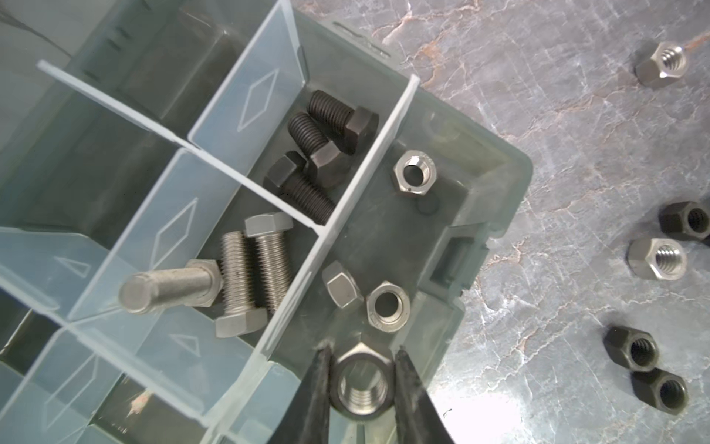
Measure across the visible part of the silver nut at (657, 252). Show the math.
True size ≈ 2.3 cm
Edges: (657, 238), (657, 279)
Apparent size = 279 - 238 = 41 px
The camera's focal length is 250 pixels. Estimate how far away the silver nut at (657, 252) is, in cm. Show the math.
Distance = focal length * true size / apparent size = 250 * 2.3 / 41 = 14.0 cm
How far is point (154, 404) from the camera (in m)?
0.136
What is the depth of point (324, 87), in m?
0.148
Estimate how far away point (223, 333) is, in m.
0.119
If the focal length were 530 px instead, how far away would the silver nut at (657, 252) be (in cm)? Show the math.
Distance = focal length * true size / apparent size = 530 * 2.3 / 41 = 29.7 cm
